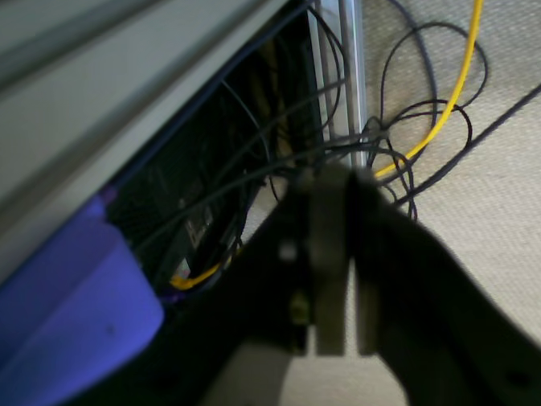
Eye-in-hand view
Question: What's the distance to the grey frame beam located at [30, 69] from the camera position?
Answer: About 14.6cm

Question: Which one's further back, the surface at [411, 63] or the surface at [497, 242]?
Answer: The surface at [497, 242]

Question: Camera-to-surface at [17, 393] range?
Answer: About 12.2cm

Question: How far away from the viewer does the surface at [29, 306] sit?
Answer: About 13.1cm

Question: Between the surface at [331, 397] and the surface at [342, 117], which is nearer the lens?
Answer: The surface at [342, 117]

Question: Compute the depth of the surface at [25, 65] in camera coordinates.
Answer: About 14.8cm

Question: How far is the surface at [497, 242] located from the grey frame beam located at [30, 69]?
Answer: About 80.7cm

